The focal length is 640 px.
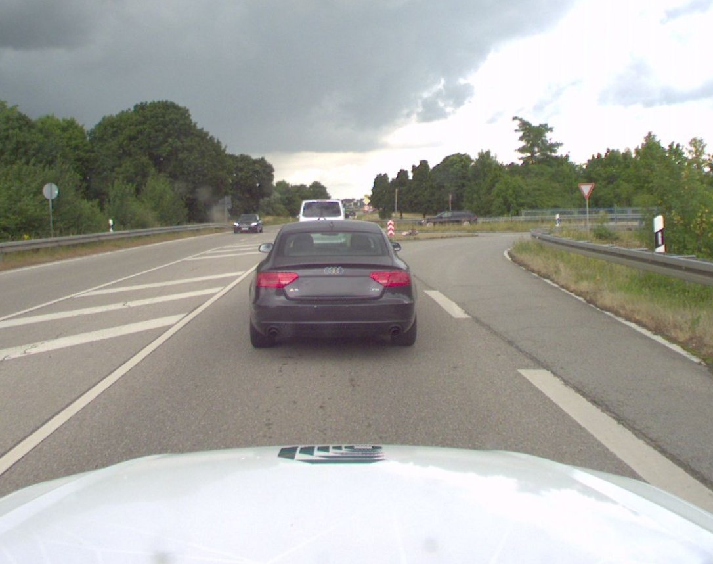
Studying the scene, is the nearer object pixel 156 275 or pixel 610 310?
pixel 610 310

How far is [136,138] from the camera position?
60326 mm

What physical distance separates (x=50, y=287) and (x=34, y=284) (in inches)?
38.7

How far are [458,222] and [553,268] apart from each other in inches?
1263

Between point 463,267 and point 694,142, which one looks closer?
point 463,267

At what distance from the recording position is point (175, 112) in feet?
188

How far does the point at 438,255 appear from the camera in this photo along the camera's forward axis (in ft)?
70.2

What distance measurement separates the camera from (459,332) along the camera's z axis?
26.0 ft

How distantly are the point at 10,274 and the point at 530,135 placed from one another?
5272 cm

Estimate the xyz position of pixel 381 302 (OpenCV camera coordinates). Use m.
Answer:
(0.22, 0.18, 6.23)

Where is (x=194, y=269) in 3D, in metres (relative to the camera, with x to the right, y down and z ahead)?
(-4.45, -0.38, 17.06)

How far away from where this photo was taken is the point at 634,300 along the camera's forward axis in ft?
31.1

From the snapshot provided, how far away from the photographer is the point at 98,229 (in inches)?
1226

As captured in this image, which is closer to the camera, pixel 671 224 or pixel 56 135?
pixel 671 224

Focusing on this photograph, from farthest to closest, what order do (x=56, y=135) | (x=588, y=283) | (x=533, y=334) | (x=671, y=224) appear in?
1. (x=56, y=135)
2. (x=671, y=224)
3. (x=588, y=283)
4. (x=533, y=334)

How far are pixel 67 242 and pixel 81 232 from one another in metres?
6.31

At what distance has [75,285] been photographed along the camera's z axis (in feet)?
43.8

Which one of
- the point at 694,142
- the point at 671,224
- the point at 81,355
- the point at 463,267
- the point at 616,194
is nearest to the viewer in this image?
the point at 81,355

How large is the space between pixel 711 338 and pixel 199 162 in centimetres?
5169

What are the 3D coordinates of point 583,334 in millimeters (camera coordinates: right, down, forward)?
(2609, 569, 7692)

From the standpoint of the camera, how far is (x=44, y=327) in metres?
8.47

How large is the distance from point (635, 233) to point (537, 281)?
23.2 meters

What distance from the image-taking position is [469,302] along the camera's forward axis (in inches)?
412
